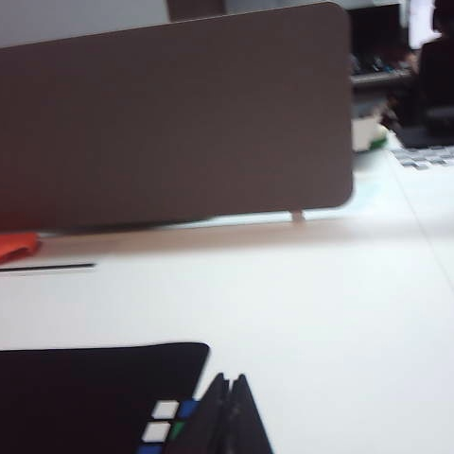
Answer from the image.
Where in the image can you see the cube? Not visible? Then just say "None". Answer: 165,420
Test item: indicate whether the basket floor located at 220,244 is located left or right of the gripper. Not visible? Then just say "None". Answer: None
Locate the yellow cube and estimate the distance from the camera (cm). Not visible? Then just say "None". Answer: None
